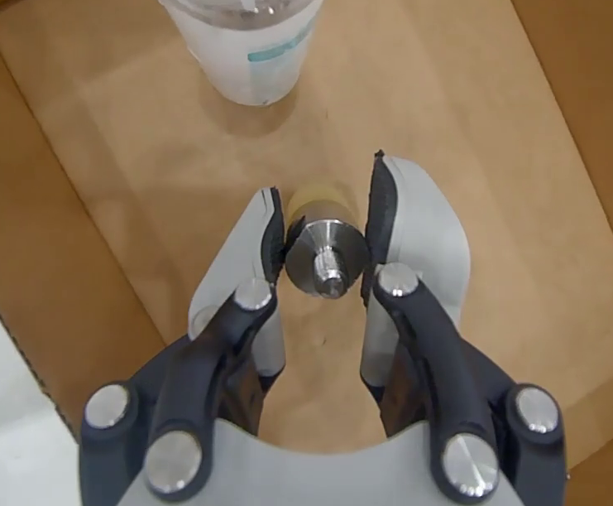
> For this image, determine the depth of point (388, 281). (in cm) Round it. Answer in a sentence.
Point (388, 281) lies at roughly 9 cm from the camera.
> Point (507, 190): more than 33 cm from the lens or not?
no
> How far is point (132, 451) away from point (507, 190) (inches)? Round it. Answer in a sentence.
From point (132, 451) to point (507, 190) it is 7 in.
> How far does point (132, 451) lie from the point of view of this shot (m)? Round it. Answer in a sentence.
Point (132, 451) sits 0.07 m from the camera.
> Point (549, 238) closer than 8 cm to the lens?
no
